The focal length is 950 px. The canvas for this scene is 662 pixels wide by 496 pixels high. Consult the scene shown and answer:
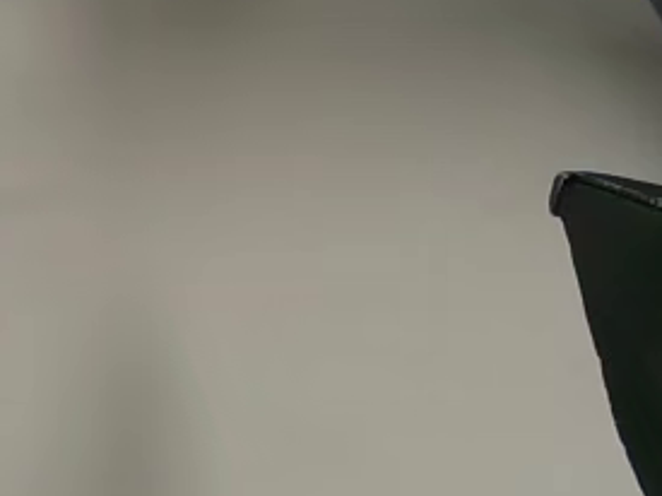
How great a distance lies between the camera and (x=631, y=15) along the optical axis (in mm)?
337

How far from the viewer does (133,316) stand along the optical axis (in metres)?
0.219

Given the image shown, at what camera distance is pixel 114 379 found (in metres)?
0.209

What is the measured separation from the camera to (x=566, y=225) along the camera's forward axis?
0.109 meters

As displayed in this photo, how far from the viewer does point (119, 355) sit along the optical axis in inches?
8.35

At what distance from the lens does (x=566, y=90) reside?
30.8cm

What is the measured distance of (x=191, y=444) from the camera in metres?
0.202

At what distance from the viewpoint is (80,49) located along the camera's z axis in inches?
11.13

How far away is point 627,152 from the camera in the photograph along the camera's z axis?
29.5 cm
